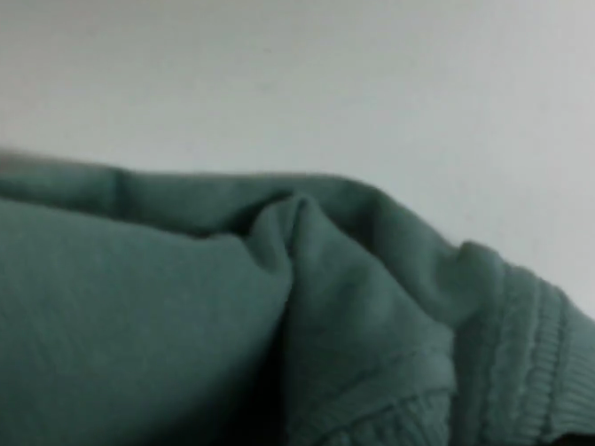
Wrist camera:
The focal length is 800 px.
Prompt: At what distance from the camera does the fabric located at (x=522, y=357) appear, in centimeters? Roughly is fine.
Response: 9

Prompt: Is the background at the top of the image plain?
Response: Yes, the background there is plain.

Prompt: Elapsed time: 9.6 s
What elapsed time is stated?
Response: 9.6 seconds

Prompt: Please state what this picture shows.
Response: The picture shows a close view of a folded green fabric item, possibly a garment, with stitched, ribbed edging against a plain pale surface.

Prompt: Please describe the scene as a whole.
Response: A muted green textile with soft folds fills the lower part of the view, with stitched seams and ribbed sections toward the lower right. Behind it is a plain, pale surface that takes up most of the upper part. The image is somewhat blurry and dimly lit.

